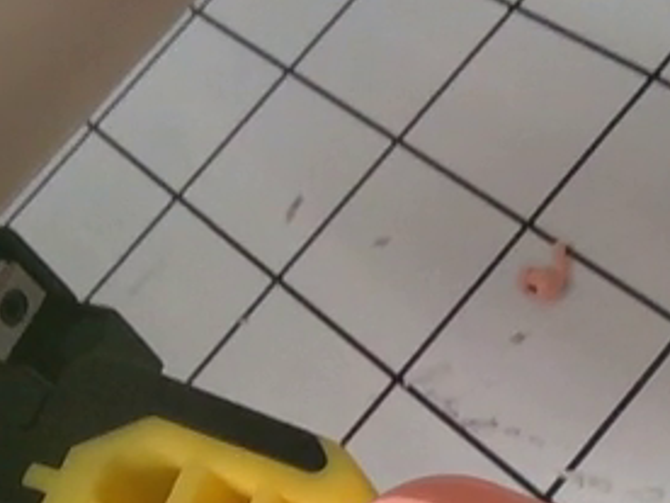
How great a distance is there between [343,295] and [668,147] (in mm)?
180

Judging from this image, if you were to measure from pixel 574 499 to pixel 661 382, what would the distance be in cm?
6.5

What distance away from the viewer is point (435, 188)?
0.51 meters

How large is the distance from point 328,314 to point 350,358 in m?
0.03

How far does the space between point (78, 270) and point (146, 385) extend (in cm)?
47.7

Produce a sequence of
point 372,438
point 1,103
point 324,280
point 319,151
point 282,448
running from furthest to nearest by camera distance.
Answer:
point 1,103, point 319,151, point 324,280, point 372,438, point 282,448

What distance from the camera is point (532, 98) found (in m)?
0.51

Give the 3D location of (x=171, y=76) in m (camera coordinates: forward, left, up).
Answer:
(0.651, 0.100, 0.107)

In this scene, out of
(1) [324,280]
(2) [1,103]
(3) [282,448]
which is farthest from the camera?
(2) [1,103]

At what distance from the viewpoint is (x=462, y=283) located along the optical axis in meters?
0.48

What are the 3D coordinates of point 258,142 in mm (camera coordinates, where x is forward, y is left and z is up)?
(589, 42, 62)

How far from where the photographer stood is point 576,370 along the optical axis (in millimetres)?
426

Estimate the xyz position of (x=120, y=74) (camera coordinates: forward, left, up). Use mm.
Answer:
(676, 136, 112)

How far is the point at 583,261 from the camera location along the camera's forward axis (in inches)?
17.79

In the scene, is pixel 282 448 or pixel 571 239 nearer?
pixel 282 448

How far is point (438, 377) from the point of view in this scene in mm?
458

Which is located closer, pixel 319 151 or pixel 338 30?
pixel 319 151

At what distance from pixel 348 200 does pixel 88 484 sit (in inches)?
16.00

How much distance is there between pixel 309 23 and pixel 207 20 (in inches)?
3.11

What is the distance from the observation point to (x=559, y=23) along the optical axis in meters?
0.53

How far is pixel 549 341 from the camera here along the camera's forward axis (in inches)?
17.31

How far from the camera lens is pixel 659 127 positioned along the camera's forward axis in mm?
468

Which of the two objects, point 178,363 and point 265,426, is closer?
point 265,426
